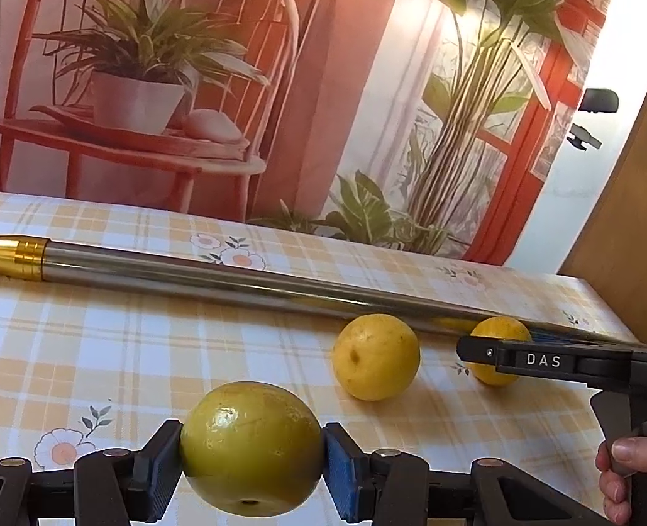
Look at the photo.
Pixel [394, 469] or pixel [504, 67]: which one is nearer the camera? pixel [394, 469]
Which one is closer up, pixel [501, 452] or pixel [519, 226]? pixel [501, 452]
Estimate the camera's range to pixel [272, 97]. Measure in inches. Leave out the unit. 26.6
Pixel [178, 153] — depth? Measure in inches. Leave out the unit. 27.1
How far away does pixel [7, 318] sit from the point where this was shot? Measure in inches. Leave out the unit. 9.8
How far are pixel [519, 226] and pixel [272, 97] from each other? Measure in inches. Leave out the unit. 20.0
